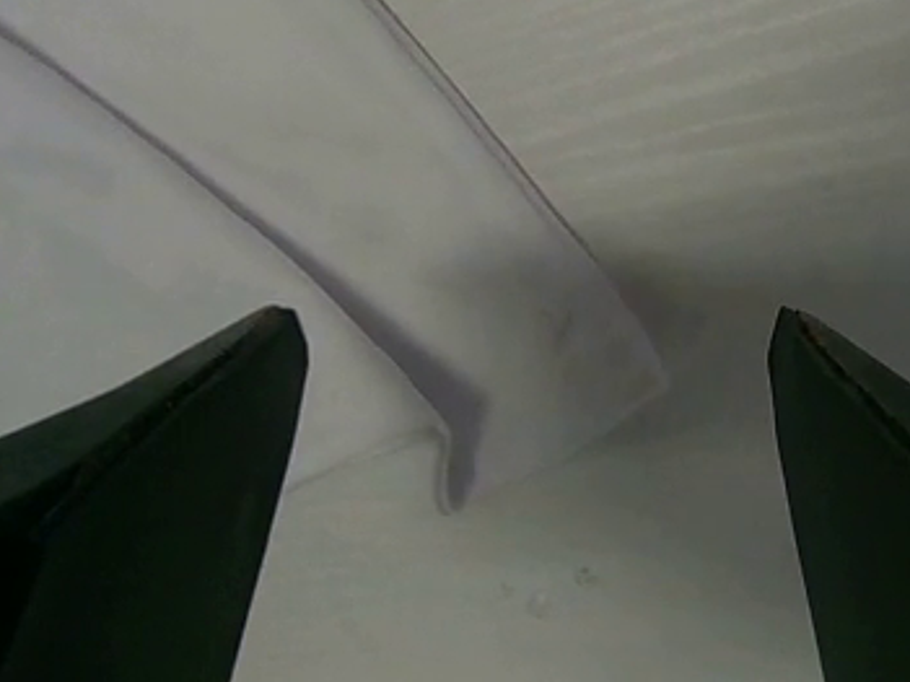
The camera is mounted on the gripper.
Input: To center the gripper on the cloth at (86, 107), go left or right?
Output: left
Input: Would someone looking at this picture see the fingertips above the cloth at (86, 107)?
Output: no
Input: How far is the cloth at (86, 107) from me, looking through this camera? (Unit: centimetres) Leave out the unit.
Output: 21.2
